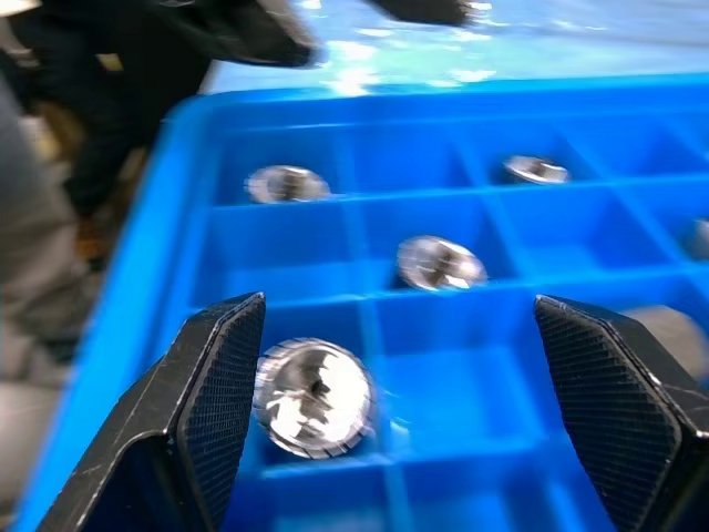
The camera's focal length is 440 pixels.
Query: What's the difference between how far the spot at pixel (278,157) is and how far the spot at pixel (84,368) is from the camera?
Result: Roughly 8.4 cm.
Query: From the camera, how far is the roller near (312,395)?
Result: Roughly 13.2 cm from the viewpoint.
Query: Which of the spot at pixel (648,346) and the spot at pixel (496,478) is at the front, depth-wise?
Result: the spot at pixel (648,346)
